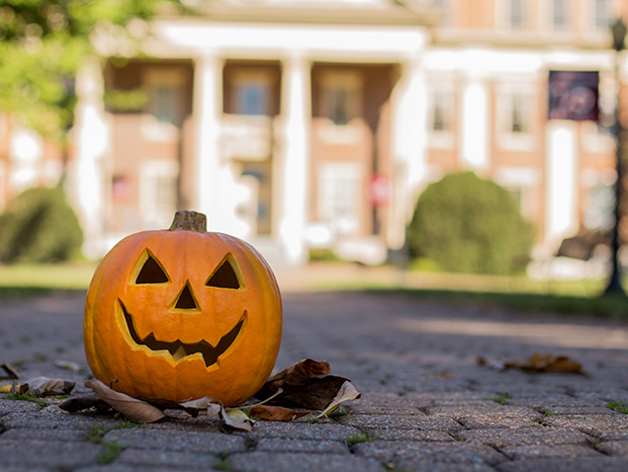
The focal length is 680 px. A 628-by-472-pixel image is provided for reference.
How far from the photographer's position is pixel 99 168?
25.2 meters

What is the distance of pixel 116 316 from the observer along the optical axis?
8.60 ft

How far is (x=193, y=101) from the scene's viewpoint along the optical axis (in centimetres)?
2676

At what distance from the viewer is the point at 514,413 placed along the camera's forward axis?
2971mm

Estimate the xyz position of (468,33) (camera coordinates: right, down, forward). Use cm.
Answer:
(622, -813, 2785)

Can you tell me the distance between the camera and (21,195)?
1867 cm

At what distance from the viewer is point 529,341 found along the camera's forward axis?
20.8 ft

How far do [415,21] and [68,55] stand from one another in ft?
50.9

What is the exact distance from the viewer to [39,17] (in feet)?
39.6

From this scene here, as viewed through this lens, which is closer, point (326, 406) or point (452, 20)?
point (326, 406)

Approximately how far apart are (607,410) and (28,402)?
247cm

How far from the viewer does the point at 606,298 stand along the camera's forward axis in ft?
32.8

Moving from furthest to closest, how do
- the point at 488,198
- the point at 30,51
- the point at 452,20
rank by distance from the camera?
the point at 452,20, the point at 488,198, the point at 30,51

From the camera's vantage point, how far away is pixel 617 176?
10.6 meters

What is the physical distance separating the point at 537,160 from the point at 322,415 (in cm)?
2732

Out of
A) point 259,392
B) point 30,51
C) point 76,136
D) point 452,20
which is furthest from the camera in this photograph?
point 452,20

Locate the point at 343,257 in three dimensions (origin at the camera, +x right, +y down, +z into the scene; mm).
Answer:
(1074, 802, 25368)

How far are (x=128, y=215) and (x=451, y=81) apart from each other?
45.6ft

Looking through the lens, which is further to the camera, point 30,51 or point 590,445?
point 30,51

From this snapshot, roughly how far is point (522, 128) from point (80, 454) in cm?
2802

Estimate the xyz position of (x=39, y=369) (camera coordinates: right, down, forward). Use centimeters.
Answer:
(-155, 75, 380)

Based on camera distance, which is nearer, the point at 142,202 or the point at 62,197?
the point at 62,197

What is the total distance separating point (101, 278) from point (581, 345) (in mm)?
4725
